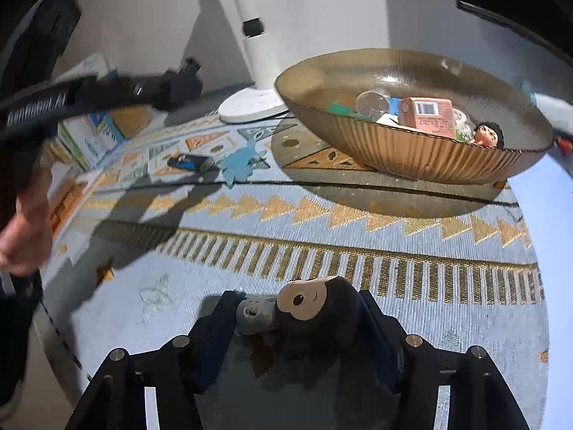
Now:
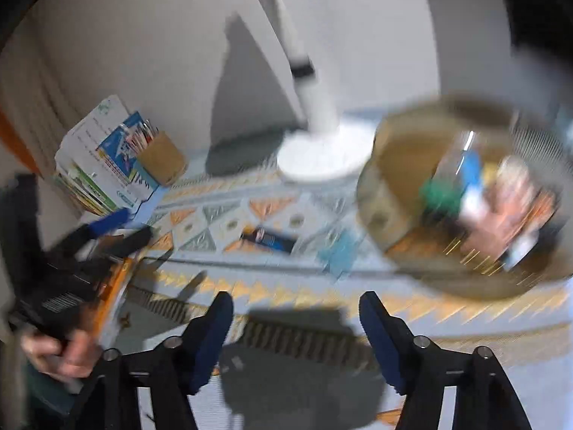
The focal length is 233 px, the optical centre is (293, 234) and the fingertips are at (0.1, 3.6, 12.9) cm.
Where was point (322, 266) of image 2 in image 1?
[222, 179]
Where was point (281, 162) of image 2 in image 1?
[222, 108]
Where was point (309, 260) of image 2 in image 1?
[213, 175]
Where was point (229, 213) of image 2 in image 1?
[167, 149]
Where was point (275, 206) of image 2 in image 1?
[204, 141]
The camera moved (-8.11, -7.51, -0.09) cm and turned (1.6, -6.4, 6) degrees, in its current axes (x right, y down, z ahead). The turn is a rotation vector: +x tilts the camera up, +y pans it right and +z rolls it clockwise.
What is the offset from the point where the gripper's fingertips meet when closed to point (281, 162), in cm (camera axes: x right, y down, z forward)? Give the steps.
Match in image 1: (222, 108)
Lens distortion: too large to triangulate
Estimated depth ~ 34.3 cm
Right of the camera ~ -1.8 cm
Down from the camera ~ -11.0 cm
From the fingertips = (right, down, depth) - fingertips = (-1.8, -11.0, 34.3) - (0.1, 3.6, 12.9) = (-1.9, -14.6, 21.4) cm
Is that point where the fingertips would close? no
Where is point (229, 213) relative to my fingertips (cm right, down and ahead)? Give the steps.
Match in image 1: (167, 149)
Lens distortion: too large to triangulate
Estimated depth ~ 34.4 cm
Right of the camera ~ -9.9 cm
Down from the camera ~ -3.3 cm
From the fingertips = (right, down, depth) - fingertips = (-9.9, -3.3, 34.4) - (0.1, 3.6, 12.9) = (-10.0, -6.9, 21.5) cm
Is that point where the fingertips would close? no
